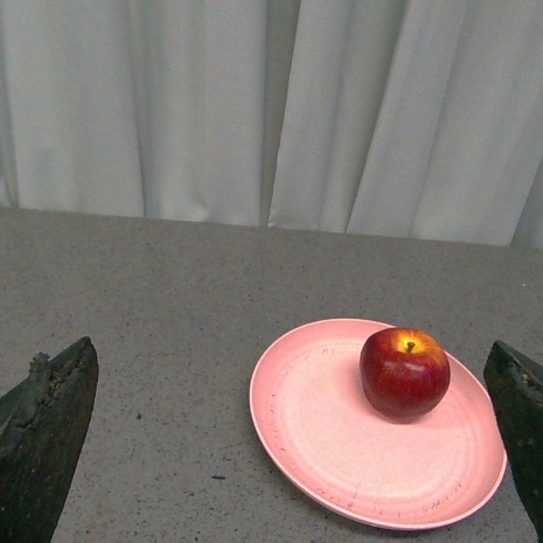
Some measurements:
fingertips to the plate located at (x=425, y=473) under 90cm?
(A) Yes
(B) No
A
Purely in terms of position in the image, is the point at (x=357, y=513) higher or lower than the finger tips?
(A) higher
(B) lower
B
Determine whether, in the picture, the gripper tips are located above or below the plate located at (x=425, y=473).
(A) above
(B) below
A
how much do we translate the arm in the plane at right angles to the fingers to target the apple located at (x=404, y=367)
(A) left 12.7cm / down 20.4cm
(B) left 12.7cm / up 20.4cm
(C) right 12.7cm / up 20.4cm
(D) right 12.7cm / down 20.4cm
D
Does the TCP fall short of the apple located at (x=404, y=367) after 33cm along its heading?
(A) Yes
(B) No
B
